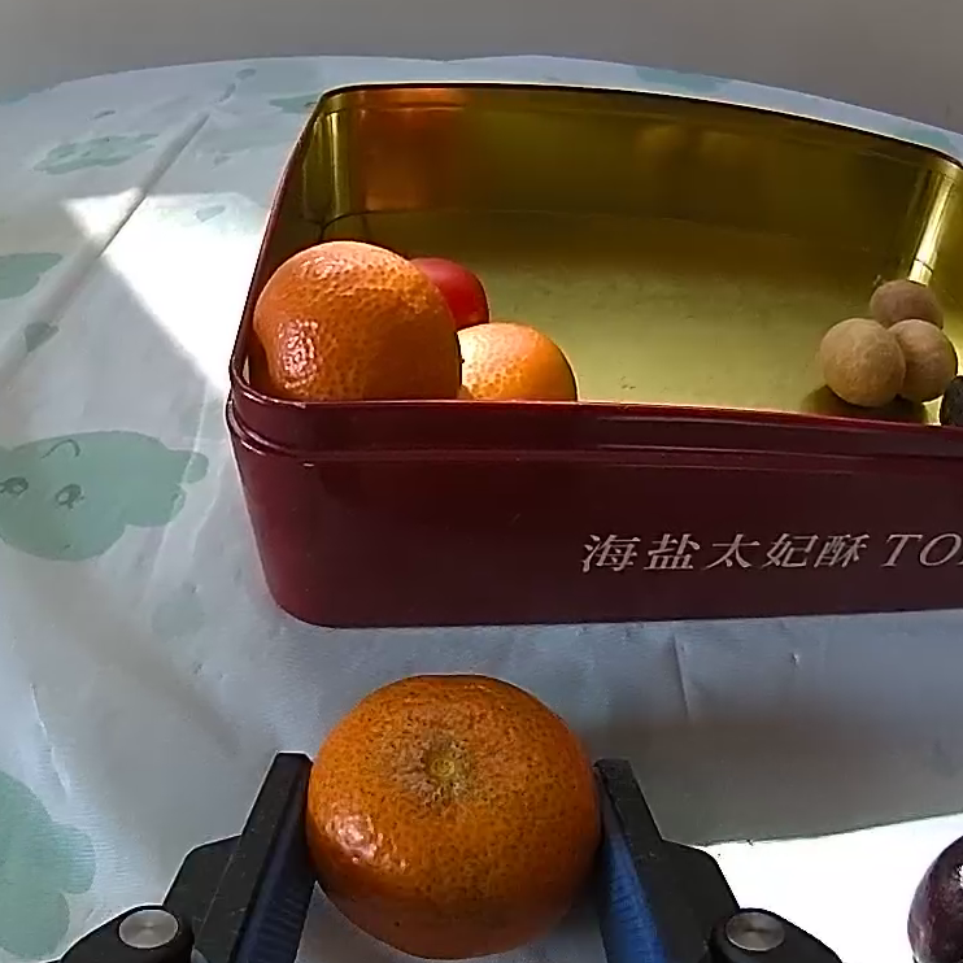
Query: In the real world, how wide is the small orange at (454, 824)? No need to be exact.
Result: 4 centimeters
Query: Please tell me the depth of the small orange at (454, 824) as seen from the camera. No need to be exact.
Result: 9 centimeters
